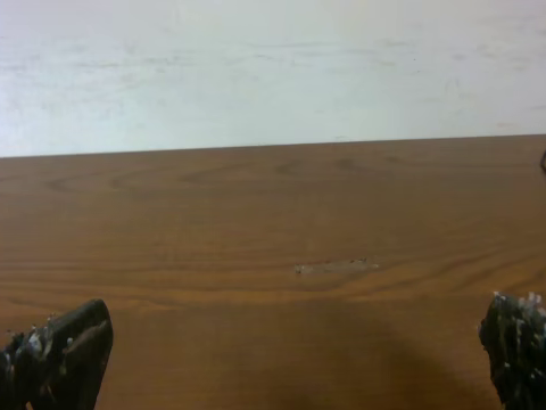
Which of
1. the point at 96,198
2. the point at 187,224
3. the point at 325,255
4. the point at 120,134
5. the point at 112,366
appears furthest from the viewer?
the point at 120,134

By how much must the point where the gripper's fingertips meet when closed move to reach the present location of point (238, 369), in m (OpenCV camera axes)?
(-0.030, 0.086, 0.177)

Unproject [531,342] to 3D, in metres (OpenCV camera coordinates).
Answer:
(0.055, 0.029, 0.075)

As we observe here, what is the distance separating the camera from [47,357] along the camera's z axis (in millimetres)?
71

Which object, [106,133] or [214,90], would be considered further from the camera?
[106,133]

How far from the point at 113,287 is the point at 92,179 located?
0.830ft

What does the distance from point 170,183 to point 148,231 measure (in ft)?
0.367

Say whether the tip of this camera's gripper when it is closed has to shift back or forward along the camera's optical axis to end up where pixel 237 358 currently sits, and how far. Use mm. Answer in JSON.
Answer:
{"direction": "forward", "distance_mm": 186}

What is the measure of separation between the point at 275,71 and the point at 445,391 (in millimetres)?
467

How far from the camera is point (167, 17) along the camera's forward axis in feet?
1.712

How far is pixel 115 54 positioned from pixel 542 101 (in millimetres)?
669

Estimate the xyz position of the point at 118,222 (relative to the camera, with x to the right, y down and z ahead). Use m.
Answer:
(-0.183, 0.021, 0.449)

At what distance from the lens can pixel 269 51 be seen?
543 millimetres

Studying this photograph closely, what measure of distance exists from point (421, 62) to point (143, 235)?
0.463 m

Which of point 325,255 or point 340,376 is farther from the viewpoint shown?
point 325,255

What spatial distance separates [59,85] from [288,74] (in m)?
0.349

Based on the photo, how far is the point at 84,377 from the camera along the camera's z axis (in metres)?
0.085

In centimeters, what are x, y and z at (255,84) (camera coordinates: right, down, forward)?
(-2.6, -18.4, 56.8)

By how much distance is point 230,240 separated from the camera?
40.4 cm

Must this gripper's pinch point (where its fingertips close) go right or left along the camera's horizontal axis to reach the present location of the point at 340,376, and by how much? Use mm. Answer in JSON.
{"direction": "right", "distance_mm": 44}

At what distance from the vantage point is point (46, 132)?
613 mm

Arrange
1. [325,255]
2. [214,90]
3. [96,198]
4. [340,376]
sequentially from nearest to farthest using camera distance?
[340,376] < [325,255] < [96,198] < [214,90]

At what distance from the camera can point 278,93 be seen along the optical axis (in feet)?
1.886

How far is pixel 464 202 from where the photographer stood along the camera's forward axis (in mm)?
441

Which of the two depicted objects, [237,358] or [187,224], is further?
[187,224]

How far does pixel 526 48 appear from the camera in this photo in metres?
0.532

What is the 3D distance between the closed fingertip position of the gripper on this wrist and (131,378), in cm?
22.7
